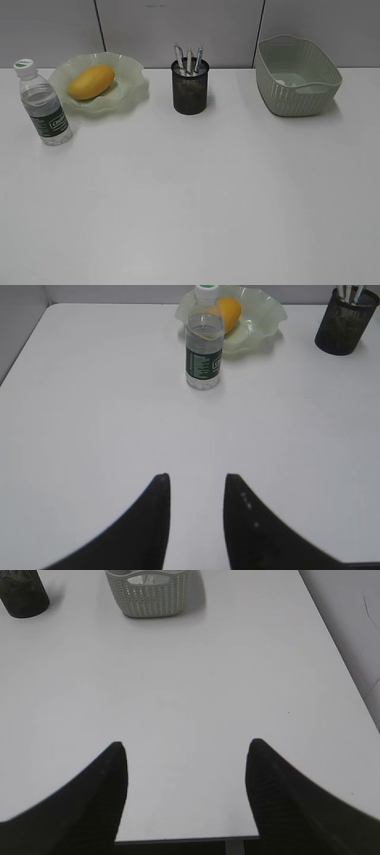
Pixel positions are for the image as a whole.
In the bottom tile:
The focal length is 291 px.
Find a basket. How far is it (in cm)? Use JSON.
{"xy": [151, 592], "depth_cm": 48.8}
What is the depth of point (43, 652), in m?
0.483
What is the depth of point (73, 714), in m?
0.405
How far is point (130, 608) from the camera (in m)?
0.513
